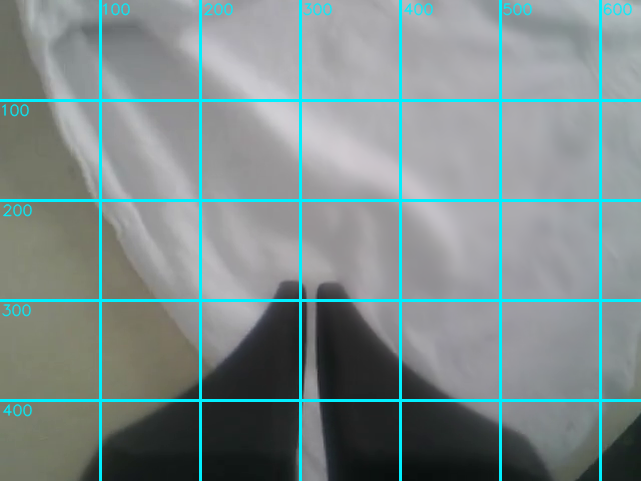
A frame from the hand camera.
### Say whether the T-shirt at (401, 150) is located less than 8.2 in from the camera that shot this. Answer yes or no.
no

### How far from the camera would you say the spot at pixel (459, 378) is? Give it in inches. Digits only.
12.0

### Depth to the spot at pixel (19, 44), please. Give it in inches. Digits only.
9.0

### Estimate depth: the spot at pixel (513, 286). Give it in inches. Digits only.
12.7

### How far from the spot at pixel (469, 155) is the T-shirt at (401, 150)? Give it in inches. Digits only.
2.0

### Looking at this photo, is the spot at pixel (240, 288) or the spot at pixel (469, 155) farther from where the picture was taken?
spot at pixel (469, 155)

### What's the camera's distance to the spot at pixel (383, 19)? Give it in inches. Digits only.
11.6

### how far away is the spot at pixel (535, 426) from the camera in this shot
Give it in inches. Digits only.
12.7

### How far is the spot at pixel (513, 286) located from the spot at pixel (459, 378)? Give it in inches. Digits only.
2.7

